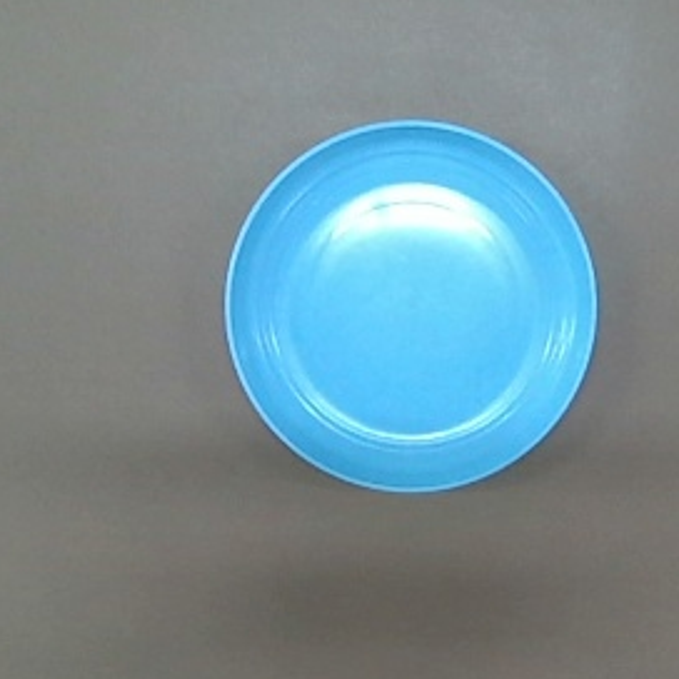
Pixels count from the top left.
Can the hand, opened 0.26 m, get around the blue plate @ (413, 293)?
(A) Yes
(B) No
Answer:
A
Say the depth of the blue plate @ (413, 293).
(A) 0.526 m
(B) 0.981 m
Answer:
A
